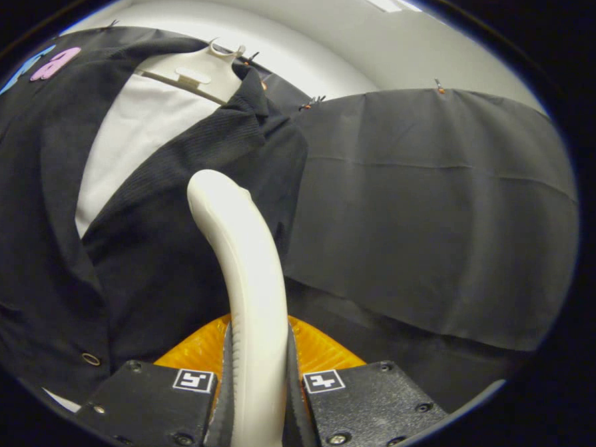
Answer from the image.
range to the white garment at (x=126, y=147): 11 cm
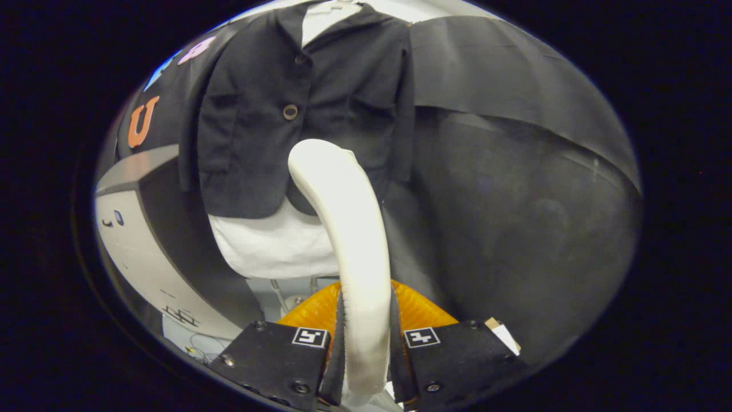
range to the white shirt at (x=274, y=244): 23 cm
